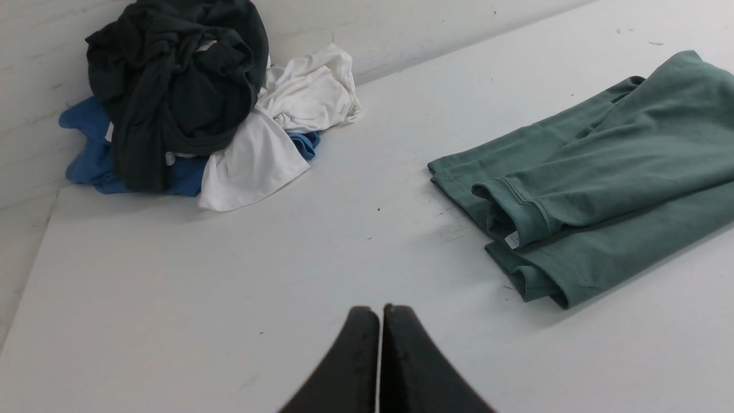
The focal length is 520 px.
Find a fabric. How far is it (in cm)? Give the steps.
Position in the image: (307, 98)
Edge pixels: (299, 58), (318, 130)
Apparent size = √((318 − 299)² + (130 − 58)²) = 74 px
Real size ≈ 10.4 cm
Depth = focal length × real size / apparent size = 520 × 10.4 / 74 = 73.1 cm
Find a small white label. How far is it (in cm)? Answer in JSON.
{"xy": [513, 238], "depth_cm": 46.3}
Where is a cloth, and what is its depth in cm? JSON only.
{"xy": [597, 190], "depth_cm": 45.3}
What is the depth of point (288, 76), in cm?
70.5
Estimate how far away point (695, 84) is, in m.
0.538
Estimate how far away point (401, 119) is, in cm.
72.0
